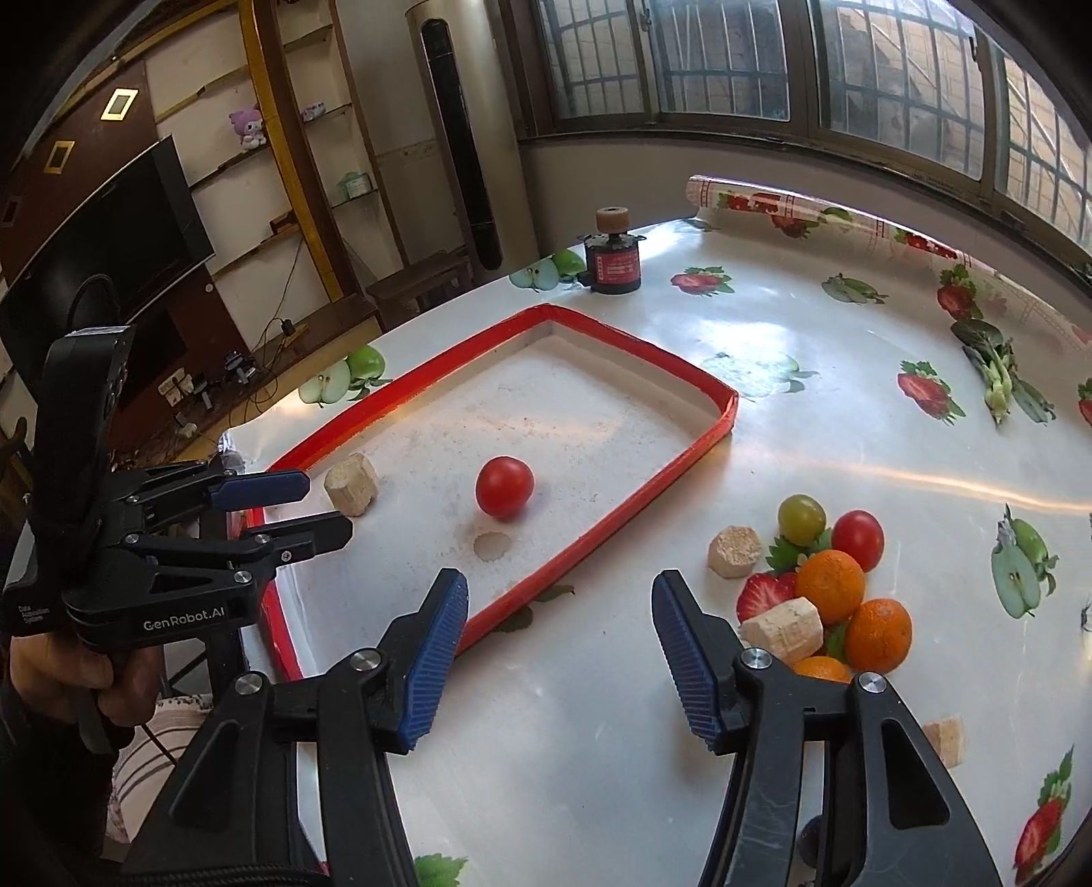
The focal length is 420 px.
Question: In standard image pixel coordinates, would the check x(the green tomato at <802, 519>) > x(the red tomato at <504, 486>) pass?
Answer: Yes.

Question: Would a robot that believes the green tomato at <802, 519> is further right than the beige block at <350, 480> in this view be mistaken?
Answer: No.

